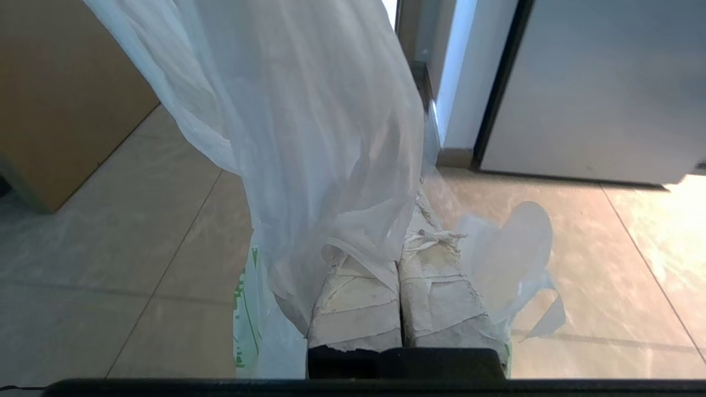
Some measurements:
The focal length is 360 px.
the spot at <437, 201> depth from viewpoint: 1.05 meters
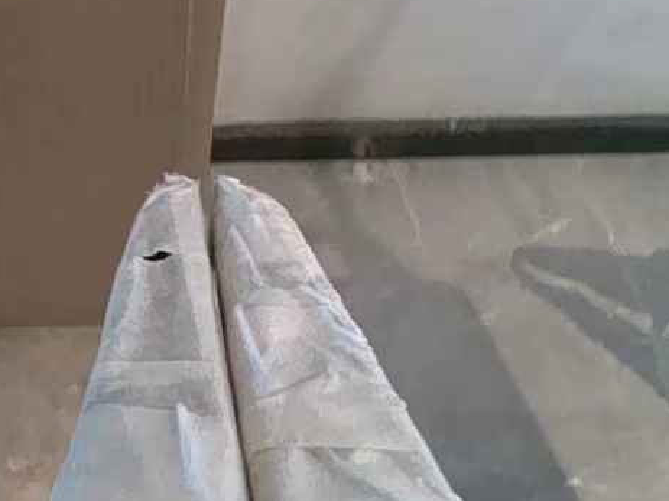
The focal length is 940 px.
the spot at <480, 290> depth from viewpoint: 0.80 meters
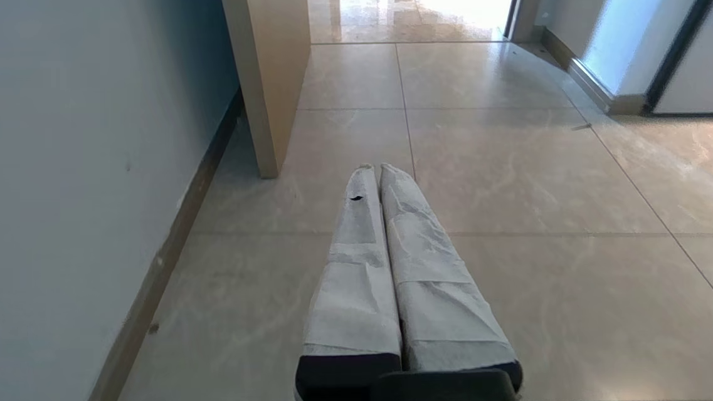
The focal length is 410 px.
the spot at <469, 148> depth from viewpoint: 1.29 meters
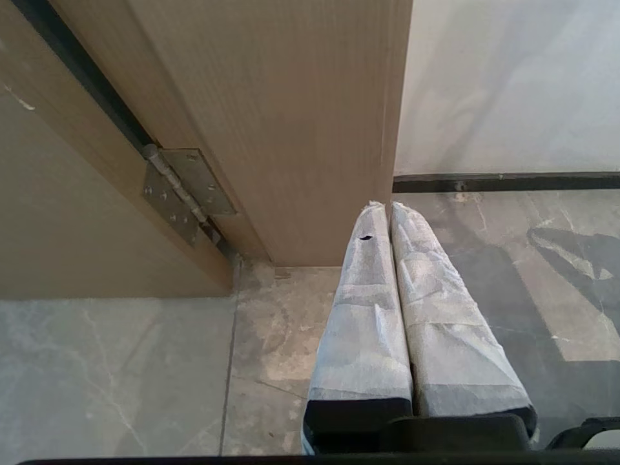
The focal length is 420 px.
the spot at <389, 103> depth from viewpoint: 0.37 meters
